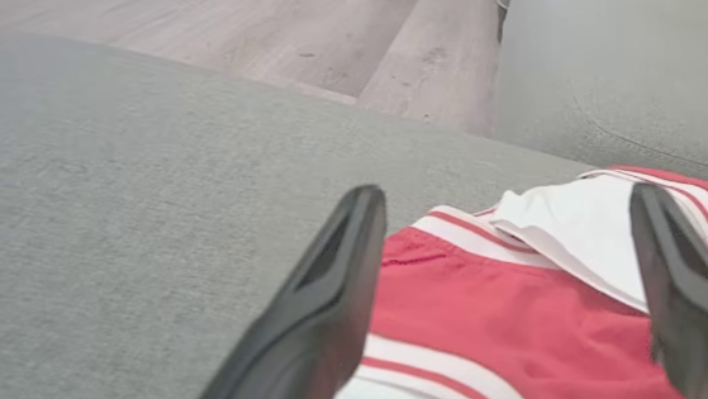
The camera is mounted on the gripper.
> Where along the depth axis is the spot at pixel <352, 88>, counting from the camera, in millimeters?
roughly 1298 millimeters
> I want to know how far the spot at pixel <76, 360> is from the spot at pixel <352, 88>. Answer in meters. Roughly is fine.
roughly 1.12 meters
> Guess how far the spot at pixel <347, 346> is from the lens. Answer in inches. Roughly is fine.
roughly 3 inches
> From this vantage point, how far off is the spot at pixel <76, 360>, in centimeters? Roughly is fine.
roughly 21 centimeters
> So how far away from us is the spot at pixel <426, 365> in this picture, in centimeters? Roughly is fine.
roughly 20 centimeters
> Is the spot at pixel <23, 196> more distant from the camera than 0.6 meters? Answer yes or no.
no
